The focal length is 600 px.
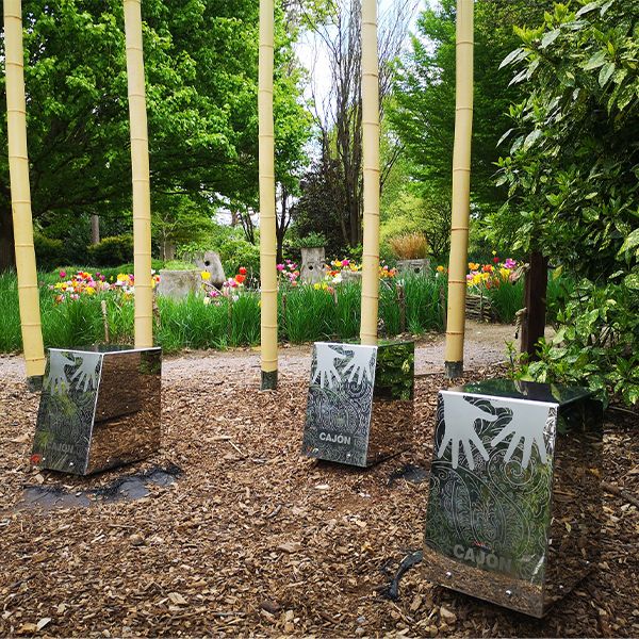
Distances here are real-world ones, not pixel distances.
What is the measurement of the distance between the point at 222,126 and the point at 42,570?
7819 mm

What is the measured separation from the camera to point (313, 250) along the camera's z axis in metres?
13.3

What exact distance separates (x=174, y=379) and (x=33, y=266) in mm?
1074

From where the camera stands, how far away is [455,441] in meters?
1.46

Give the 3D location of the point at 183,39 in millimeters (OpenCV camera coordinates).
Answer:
(-2064, -4249, 9078)

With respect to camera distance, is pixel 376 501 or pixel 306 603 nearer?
pixel 306 603

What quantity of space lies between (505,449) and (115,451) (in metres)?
1.61

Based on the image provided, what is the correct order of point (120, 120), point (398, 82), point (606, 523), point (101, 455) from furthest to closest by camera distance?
1. point (398, 82)
2. point (120, 120)
3. point (101, 455)
4. point (606, 523)

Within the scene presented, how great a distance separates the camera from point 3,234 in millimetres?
10148

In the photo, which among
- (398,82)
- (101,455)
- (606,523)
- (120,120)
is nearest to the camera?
(606,523)

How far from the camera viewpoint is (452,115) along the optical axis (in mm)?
11992

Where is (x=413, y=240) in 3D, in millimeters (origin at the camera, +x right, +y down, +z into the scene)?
(2061, -1735, 13062)

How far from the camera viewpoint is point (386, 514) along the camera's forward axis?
1969mm

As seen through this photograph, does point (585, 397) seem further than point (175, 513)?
No

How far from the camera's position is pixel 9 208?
32.7 ft

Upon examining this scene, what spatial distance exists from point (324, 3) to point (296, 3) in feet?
2.18

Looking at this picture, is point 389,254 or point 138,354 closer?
point 138,354

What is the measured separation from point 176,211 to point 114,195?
2338 millimetres

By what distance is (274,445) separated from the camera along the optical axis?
2639mm

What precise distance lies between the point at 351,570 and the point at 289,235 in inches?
676

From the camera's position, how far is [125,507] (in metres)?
2.11

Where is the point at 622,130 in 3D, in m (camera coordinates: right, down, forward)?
(1.07, -0.67, 2.11)

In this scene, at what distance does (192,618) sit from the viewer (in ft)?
4.83
